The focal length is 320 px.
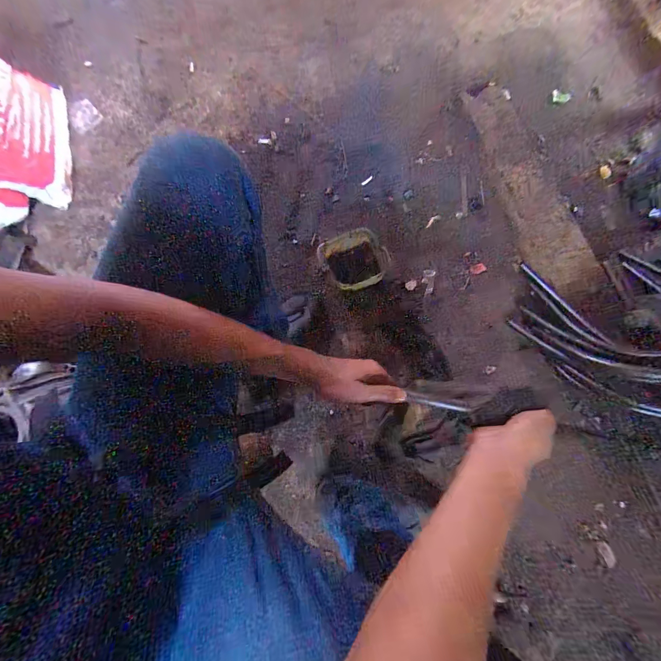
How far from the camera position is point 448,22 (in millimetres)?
1152

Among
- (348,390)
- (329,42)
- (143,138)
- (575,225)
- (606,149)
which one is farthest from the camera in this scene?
(329,42)

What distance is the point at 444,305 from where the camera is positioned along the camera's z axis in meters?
0.80

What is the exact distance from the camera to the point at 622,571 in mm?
605

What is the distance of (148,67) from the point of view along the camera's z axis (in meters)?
1.09

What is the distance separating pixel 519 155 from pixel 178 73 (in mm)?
1123

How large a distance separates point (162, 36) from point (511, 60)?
1.22m

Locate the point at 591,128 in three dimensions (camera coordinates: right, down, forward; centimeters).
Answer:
(77.1, -59.8, 94.3)

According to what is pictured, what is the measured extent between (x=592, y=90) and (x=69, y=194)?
158.1 centimetres

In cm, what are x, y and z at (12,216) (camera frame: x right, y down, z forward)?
(-87.1, -31.1, 87.5)

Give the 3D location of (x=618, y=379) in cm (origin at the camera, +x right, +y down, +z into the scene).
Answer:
(52.0, 8.8, 57.6)

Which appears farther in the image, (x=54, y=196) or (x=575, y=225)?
(x=54, y=196)

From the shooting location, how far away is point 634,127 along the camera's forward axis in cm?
87.8

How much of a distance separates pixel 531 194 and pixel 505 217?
87 millimetres

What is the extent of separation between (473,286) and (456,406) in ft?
1.67

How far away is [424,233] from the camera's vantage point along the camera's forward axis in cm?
86.0

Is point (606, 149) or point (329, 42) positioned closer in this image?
point (606, 149)

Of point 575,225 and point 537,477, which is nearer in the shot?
point 537,477

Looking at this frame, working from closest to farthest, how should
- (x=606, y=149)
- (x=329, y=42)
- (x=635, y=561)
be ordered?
(x=635, y=561) < (x=606, y=149) < (x=329, y=42)

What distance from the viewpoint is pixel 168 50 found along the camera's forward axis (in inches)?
43.97

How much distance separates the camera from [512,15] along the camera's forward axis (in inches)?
44.11

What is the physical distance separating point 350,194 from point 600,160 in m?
0.72

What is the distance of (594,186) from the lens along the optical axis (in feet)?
2.98
